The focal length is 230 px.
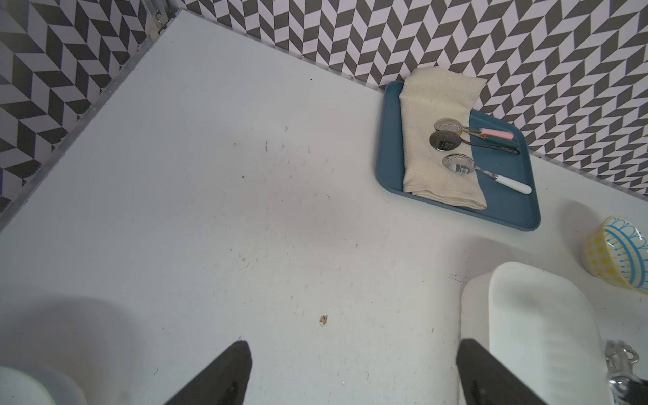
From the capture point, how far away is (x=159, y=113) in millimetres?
319

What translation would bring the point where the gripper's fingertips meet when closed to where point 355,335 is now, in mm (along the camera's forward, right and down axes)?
(181, 25, 93)

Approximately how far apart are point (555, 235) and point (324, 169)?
439 mm

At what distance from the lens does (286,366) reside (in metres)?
0.25

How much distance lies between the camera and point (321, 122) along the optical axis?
38.1 centimetres

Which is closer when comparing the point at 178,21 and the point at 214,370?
the point at 214,370

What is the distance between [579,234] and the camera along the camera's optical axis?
1.423 feet

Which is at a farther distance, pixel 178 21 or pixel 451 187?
pixel 178 21

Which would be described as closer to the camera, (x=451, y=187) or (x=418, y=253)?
(x=418, y=253)

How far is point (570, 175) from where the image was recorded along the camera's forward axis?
0.49 meters

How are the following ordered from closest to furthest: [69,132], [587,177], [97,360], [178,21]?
[97,360]
[69,132]
[178,21]
[587,177]

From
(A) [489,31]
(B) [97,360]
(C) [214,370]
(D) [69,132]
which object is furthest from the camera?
(A) [489,31]

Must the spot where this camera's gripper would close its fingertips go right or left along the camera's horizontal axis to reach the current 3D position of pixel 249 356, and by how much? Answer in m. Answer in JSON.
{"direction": "left", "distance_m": 0.037}

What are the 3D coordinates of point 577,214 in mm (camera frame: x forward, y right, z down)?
(453, 487, 9)

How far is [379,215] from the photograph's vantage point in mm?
341

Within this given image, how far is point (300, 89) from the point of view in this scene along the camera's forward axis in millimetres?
395

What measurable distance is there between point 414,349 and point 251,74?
459mm

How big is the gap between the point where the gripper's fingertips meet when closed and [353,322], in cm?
20.3

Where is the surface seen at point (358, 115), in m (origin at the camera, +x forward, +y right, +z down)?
(0.406, 0.044, -0.158)

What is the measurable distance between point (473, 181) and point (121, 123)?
53.1 centimetres

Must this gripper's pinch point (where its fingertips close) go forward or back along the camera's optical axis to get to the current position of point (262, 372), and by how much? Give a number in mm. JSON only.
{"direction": "forward", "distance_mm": 146}

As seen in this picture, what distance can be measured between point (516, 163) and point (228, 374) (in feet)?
1.86

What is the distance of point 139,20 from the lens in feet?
1.21

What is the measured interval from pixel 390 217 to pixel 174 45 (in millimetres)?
434

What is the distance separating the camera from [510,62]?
0.38 metres

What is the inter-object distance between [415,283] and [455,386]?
0.400 ft

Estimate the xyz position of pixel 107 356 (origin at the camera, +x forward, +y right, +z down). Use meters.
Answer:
(0.216, -0.218, 0.132)
